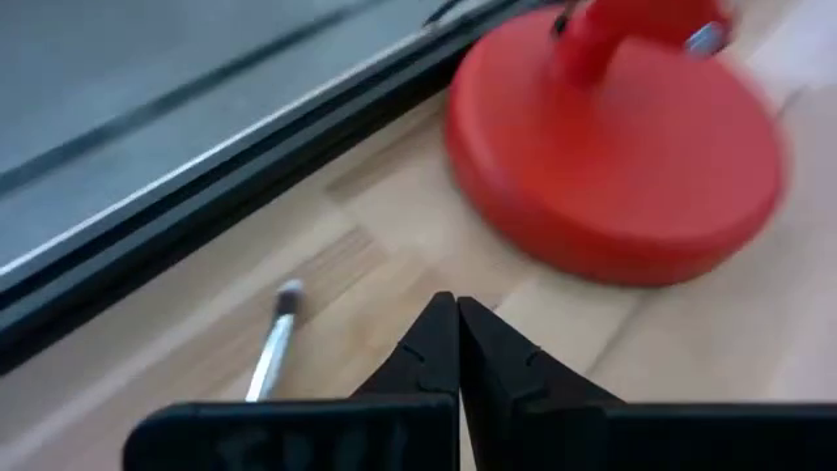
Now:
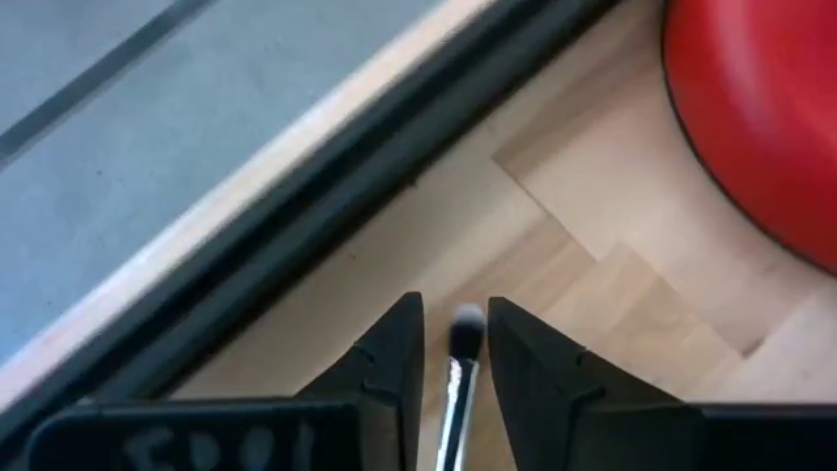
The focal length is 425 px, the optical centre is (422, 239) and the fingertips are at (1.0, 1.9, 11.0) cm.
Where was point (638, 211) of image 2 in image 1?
[421, 226]
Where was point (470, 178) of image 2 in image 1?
[305, 202]
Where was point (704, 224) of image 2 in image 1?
[463, 235]
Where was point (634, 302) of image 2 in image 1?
[412, 283]
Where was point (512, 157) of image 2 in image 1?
[338, 189]
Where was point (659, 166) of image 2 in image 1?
[438, 200]
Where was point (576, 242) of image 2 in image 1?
[374, 245]
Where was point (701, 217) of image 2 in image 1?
[462, 231]
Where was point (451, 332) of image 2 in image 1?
[279, 297]
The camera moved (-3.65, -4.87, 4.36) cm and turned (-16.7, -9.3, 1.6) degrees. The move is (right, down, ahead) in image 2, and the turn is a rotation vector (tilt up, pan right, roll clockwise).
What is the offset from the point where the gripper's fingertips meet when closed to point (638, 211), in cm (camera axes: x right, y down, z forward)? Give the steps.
In image 1: (421, 226)
Lens distortion: small
Corrected for the turn = (421, 226) rotated by (16.7, 9.3, -1.6) degrees = (491, 95)
Shift in x = 491 - 638 = -147 px
Pixels from centre = 491 - 422 = 69 px
Depth = (focal length × move right - pixels from centre × move ahead) / shift = (425 × (-3.65) - 69 × 4.36) / (-147) = (-1551.25 - 300.84) / (-147) = -1852.09 / (-147) = 12.6 cm
Right of the camera = (x - centre x) × depth / focal length = (638 - 422) × 12.6 / 425 = 6.4 cm
Down from the camera = (y - centre y) × depth / focal length = (211 - 239) × 12.6 / 425 = -0.8 cm
Offset = (right, down, depth) - fingertips = (6.4, -0.8, 12.6) - (1.0, 1.9, 11.0) = (5.4, -2.7, 1.6) cm
Between the fingers? no
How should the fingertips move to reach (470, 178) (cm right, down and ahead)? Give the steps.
In image 1: (305, 202)
Lens distortion: small
Corrected for the turn = (305, 202) rotated by (16.7, 9.3, -1.6) degrees = (369, 76)
Shift in y = 76 - 178 = -102 px
Pixels from centre = 76 - 239 = -163 px
Depth = (focal length × move down - pixels from centre × move ahead) / shift = (425 × (-4.87) - (-163) × 4.36) / (-102) = (-2069.75 - (-710.68)) / (-102) = -1359.07 / (-102) = 13.3 cm
Right of the camera = (x - centre x) × depth / focal length = (470 - 422) × 13.3 / 425 = 1.5 cm
Down from the camera = (y - centre y) × depth / focal length = (178 - 239) × 13.3 / 425 = -1.9 cm
Offset = (right, down, depth) - fingertips = (1.5, -1.9, 13.3) - (1.0, 1.9, 11.0) = (0.5, -3.8, 2.3) cm
Between the fingers? no
